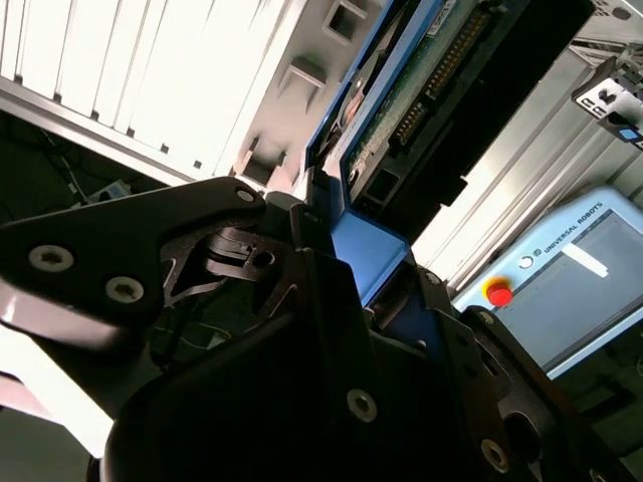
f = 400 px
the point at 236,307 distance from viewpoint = 162.2cm.
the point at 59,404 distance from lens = 6.7cm.
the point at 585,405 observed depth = 197.0cm.
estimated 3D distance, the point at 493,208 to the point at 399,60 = 39.6cm.
